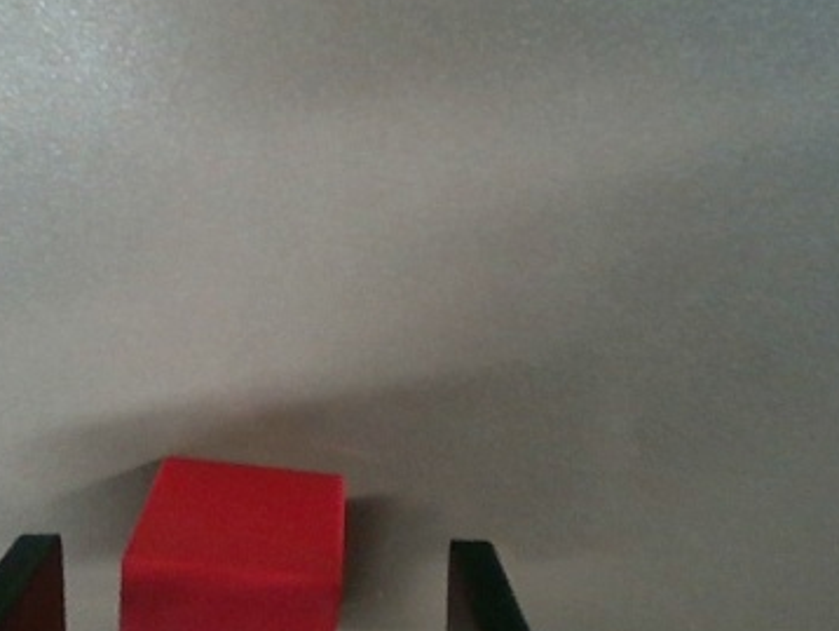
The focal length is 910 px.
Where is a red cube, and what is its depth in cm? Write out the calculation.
Location: (230, 613)
Edges: (121, 595), (338, 618)
Size in the image = sqrt((338 - 121)^2 + (618 - 595)^2) = 218 px
Physical size ≈ 3.5 cm
Depth = focal length * physical size / size in the image = 910 * 3.5 / 218 = 14.6 cm
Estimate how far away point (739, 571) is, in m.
0.175
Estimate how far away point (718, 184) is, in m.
0.157
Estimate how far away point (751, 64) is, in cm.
15.1
